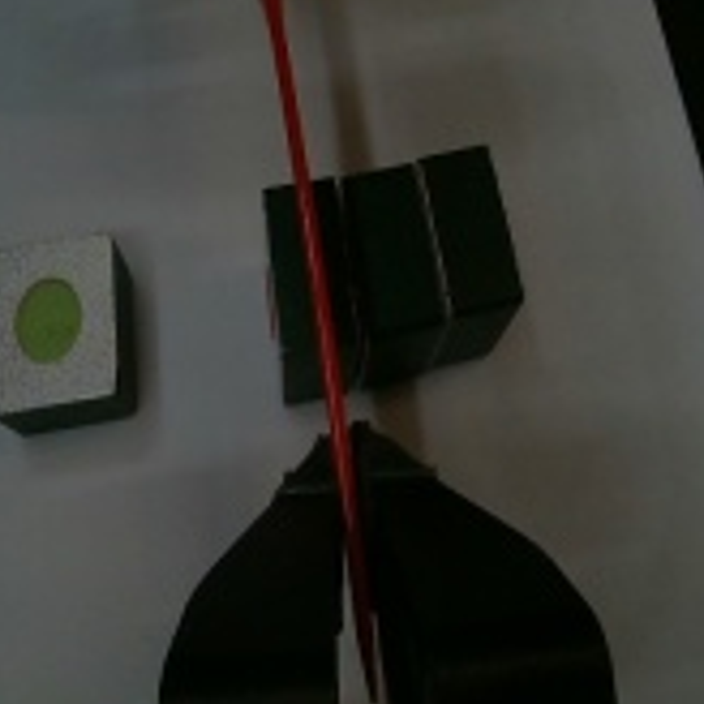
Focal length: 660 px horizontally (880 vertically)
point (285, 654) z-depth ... 0.074 m.
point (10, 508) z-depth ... 0.176 m.
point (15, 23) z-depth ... 0.206 m.
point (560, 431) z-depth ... 0.188 m.
